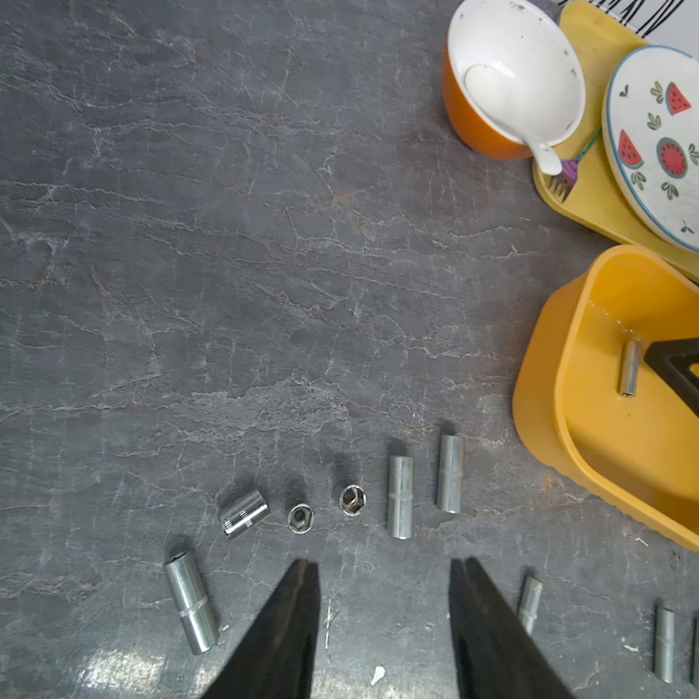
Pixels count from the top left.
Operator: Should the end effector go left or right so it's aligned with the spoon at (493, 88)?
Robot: Right.
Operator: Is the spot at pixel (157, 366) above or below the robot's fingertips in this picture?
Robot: Above.
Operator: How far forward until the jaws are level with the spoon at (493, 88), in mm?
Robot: 325 mm.
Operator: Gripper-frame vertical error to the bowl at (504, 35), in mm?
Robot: 159 mm up.
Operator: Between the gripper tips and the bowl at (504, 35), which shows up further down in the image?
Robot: The gripper tips.
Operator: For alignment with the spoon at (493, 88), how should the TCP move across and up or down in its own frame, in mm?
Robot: 93 mm right and 126 mm up.
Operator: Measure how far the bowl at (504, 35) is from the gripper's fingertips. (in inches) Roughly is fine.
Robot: 15 in.
